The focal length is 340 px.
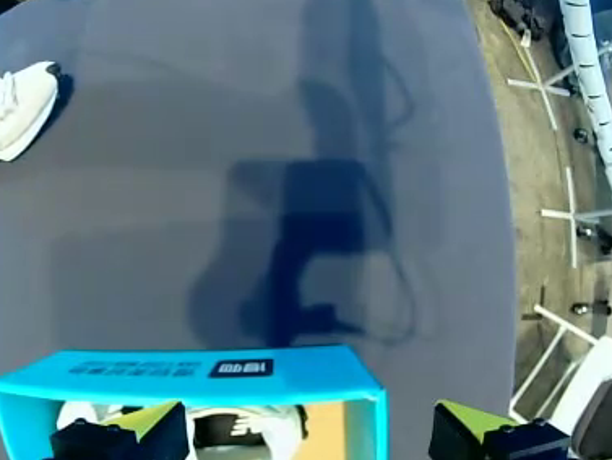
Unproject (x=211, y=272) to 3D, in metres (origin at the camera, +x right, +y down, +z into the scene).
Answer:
(-0.103, 0.044, 0.363)

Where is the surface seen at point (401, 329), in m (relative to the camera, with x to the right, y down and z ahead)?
(0.110, 0.111, 0.370)

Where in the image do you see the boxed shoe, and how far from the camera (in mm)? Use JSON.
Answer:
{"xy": [250, 439], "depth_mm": 297}

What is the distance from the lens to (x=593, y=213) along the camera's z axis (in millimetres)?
1102

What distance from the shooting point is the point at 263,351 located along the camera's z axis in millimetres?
346

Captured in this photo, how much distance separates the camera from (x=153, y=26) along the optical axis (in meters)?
0.39

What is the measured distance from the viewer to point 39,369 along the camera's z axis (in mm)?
255

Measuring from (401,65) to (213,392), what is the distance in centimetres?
42.9

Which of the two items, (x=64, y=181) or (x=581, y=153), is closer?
(x=64, y=181)

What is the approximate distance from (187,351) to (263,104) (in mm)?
295

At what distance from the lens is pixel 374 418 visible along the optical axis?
226 millimetres

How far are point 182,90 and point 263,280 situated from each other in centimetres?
25.4

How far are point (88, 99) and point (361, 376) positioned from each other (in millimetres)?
467

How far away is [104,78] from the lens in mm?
378

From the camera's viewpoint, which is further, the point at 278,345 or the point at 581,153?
the point at 581,153

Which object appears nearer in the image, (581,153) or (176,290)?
(176,290)

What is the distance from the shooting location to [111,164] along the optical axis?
36.8 cm

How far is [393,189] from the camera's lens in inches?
15.20
